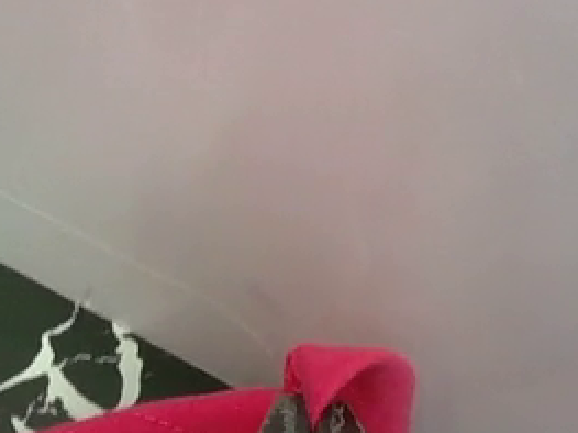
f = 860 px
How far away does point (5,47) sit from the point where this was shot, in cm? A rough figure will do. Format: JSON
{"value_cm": 16}
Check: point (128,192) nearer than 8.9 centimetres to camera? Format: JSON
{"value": false}
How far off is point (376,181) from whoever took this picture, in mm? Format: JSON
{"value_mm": 154}
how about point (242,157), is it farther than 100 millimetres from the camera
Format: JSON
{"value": true}
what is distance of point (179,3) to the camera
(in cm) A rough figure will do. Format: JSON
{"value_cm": 14}
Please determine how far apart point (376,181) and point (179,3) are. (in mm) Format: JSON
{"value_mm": 45}
